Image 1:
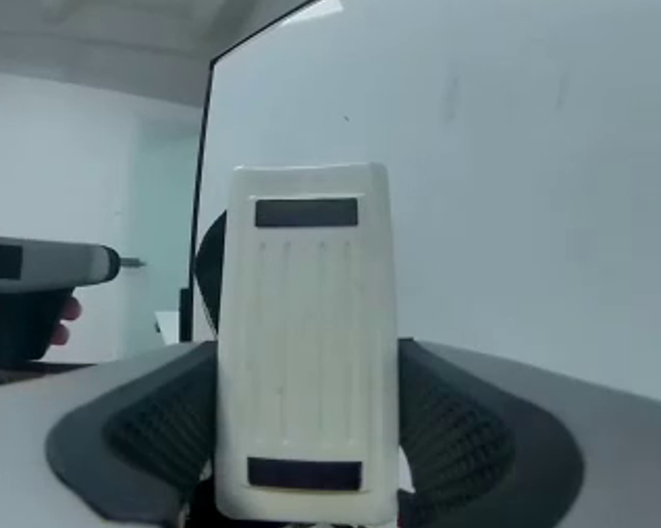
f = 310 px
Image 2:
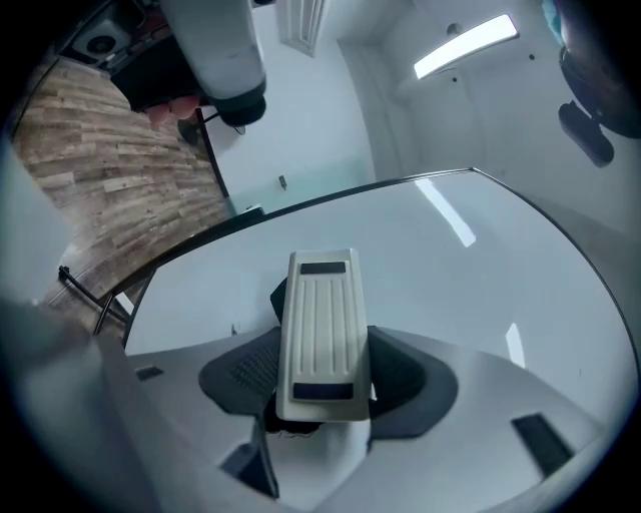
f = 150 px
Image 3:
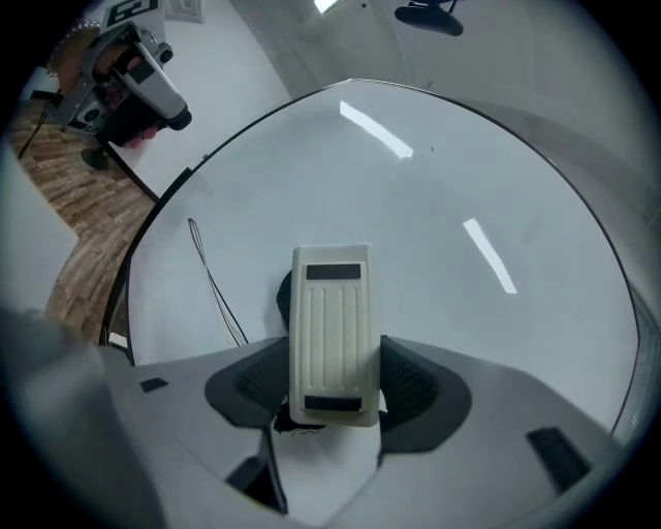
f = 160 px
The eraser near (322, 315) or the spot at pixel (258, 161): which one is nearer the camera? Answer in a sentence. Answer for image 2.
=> The eraser near (322, 315) is closer to the camera.
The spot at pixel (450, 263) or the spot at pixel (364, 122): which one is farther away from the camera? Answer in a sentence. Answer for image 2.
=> The more distant is the spot at pixel (364, 122).
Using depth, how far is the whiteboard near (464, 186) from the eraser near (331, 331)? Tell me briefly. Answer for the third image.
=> Just about 0.6 feet.
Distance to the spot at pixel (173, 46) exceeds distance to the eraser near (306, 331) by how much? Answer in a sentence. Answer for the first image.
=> The gap is 6.9 feet.
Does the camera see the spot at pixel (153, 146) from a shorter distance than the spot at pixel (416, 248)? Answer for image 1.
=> no
